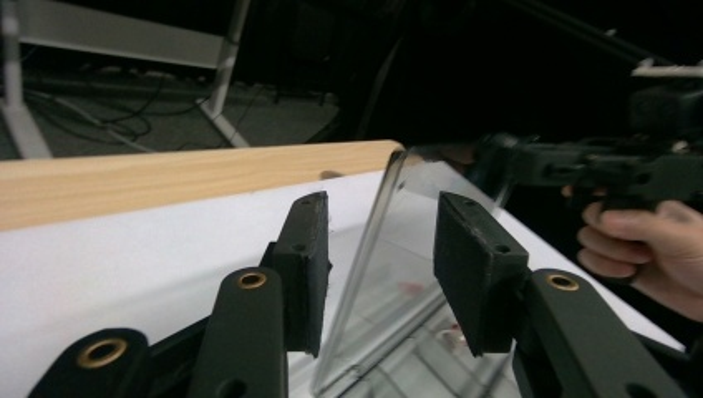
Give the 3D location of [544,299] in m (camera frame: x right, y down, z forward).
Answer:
(0.034, 0.018, 0.063)

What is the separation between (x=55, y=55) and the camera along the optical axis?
1.54m

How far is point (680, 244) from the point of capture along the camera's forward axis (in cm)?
24.0

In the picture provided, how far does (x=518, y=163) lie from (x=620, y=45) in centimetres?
108.0

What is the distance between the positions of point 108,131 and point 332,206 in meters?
1.42

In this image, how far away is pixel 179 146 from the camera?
1.54 metres

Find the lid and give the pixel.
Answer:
[398, 249]

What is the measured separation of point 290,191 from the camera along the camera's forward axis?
0.38 m

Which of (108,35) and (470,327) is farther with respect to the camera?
(108,35)

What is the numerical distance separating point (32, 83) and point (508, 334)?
6.447 feet

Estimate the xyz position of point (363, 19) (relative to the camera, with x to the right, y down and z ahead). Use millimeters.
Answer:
(81, -1194, 2377)

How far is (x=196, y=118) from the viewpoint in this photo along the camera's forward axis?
1769mm

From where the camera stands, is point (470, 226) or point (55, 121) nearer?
point (470, 226)

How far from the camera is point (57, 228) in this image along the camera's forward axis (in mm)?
230

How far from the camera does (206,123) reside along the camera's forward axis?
69.83 inches

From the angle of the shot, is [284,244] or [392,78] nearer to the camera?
[284,244]

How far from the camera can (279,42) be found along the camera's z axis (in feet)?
7.47
